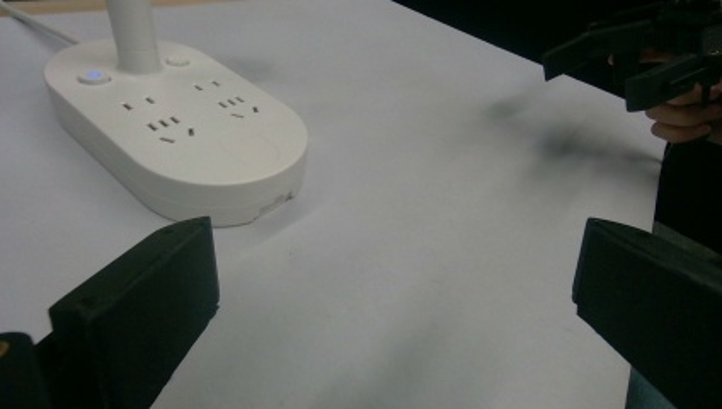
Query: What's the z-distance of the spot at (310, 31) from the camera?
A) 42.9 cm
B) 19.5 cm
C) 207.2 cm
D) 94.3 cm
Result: A) 42.9 cm
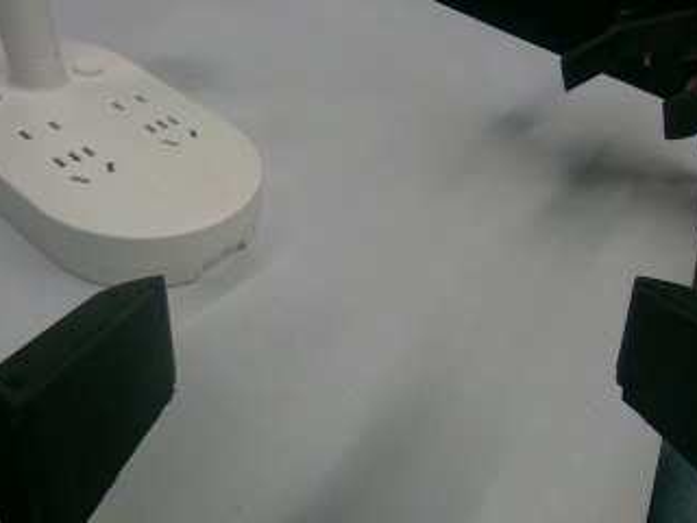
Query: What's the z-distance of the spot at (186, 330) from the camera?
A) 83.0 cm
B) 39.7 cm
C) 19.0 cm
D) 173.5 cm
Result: C) 19.0 cm
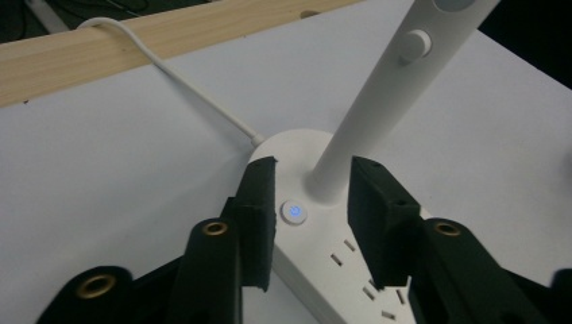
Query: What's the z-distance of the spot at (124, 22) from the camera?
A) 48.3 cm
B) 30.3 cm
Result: B) 30.3 cm
